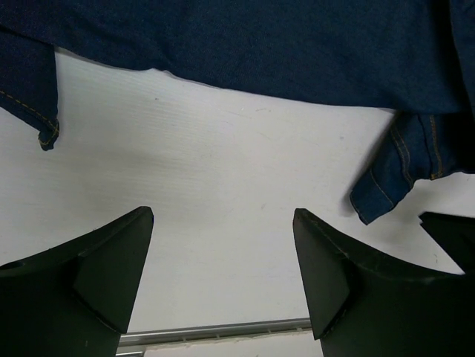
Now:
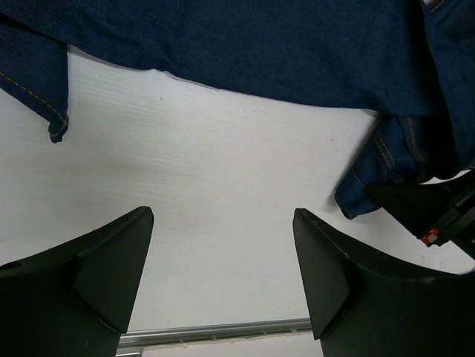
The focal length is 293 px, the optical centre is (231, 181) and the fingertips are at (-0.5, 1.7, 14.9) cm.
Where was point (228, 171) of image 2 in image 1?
[230, 172]
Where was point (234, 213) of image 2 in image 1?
[237, 214]
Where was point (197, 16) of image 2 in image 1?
[198, 11]
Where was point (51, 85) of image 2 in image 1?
[39, 92]
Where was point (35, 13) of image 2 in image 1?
[19, 14]
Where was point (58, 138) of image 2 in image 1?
[49, 146]
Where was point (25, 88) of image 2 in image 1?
[12, 97]
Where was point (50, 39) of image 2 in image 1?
[37, 41]
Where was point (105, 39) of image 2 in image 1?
[99, 40]
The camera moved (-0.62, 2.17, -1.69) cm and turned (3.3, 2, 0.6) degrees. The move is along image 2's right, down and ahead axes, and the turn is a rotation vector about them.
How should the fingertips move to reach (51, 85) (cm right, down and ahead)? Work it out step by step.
In image 1: (39, 92)
Lens distortion: small
Without the rotation = (39, 92) rotated by (-3.3, -2, -0.6) degrees = (26, 110)
Parallax in x = 26 − 51 = -25 px
Pixels from centre = 26 − 231 = -205 px
Depth = (focal length × move right − pixels from centre × move ahead) / parallax = (293 × (-0.62) − (-205) × (-1.69)) / (-25) = (-181.66 − 346.45) / (-25) = -528.11 / (-25) = 21.1 cm
Right of the camera ≈ -13.2 cm
Down from the camera ≈ -7.0 cm
From the fingertips = (right, down, depth) − fingertips = (-13.2, -7.0, 21.1) − (-0.5, 1.7, 14.9) = (-12.7, -8.7, 6.2) cm
Is that point where the fingertips would close? no
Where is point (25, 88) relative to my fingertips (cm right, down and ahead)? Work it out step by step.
In image 1: (12, 97)
Lens distortion: small
Without the rotation = (12, 97) rotated by (-3.3, -2, -0.6) degrees = (-2, 115)
Parallax in x = -2 − 25 = -27 px
Pixels from centre = -2 − 231 = -233 px
Depth = (focal length × move right − pixels from centre × move ahead) / parallax = (293 × (-0.62) − (-233) × (-1.69)) / (-27) = (-181.66 − 393.77) / (-27) = -575.43 / (-27) = 21.3 cm
Right of the camera ≈ -15.3 cm
Down from the camera ≈ -6.8 cm
From the fingertips = (right, down, depth) − fingertips = (-15.3, -6.8, 21.3) − (-0.5, 1.7, 14.9) = (-14.8, -8.5, 6.4) cm
Is that point where the fingertips would close? no
